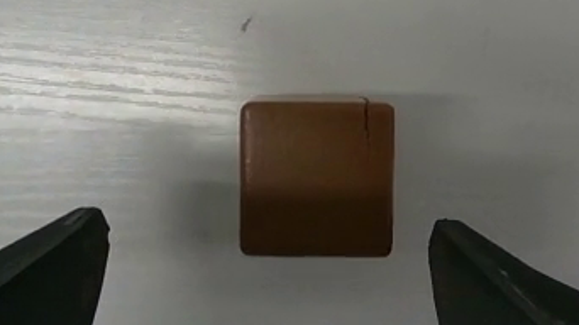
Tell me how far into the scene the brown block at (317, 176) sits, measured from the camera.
Around 12.4 centimeters.

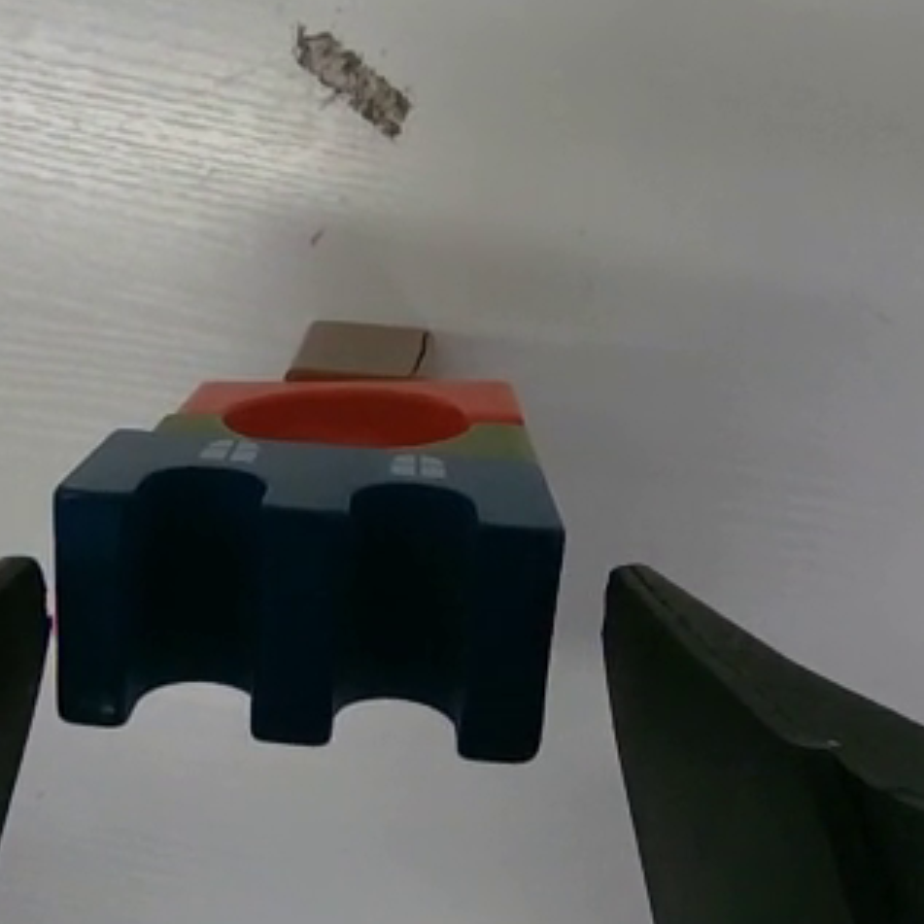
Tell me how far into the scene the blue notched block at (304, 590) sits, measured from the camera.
Around 13.6 centimeters.

